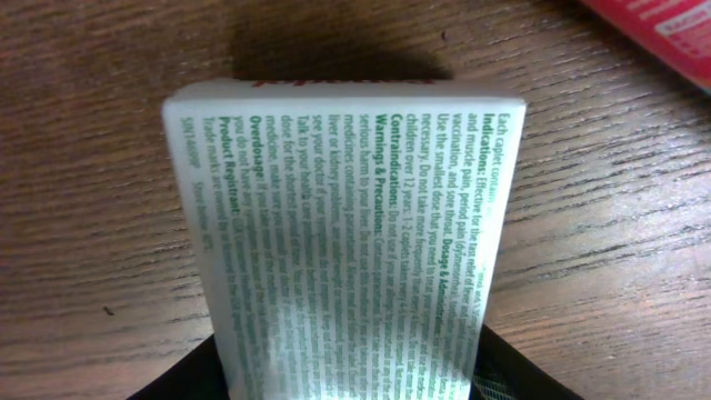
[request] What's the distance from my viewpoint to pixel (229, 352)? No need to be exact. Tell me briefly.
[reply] Maybe 7 cm.
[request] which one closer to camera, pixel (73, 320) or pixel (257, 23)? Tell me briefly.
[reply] Pixel (257, 23), I think.
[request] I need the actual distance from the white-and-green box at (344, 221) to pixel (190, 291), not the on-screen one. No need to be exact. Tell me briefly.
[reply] Best guess: 6 cm.
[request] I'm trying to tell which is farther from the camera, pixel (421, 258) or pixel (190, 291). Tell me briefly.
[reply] Pixel (190, 291), by depth.
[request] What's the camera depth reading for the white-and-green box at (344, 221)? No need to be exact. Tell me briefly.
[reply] About 6 cm from the camera.
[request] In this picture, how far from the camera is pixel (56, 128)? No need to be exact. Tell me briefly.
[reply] The camera is 8 cm from pixel (56, 128).
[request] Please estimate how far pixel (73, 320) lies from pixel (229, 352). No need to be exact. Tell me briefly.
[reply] Somewhere around 6 cm.
